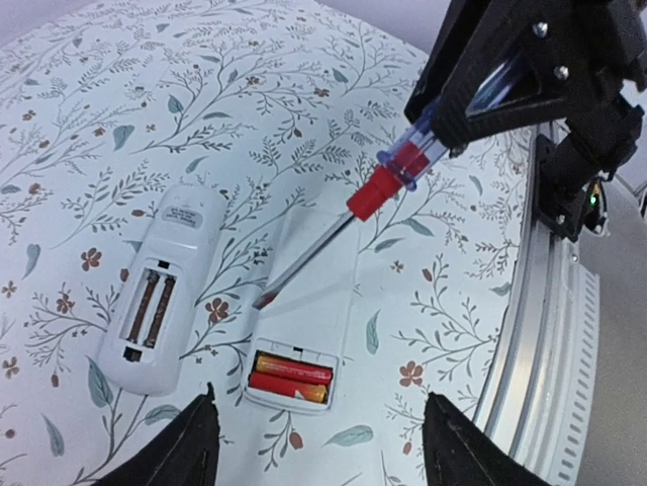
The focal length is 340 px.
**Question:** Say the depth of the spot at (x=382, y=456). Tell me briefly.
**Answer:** About 17.7 centimeters.

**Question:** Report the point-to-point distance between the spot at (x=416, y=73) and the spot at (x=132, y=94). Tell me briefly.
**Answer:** Somewhere around 36.4 centimeters.

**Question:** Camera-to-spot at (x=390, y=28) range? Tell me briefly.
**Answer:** 52.3 centimeters.

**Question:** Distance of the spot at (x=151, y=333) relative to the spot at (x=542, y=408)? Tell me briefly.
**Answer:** 28.4 centimeters or so.

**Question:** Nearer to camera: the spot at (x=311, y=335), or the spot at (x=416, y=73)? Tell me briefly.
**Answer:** The spot at (x=311, y=335).

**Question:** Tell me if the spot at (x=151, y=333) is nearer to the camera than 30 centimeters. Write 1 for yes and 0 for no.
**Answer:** 1

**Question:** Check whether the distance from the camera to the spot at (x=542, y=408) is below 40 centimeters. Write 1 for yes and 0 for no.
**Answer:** 1

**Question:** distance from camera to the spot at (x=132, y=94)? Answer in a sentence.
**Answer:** It's 28.7 centimeters away.

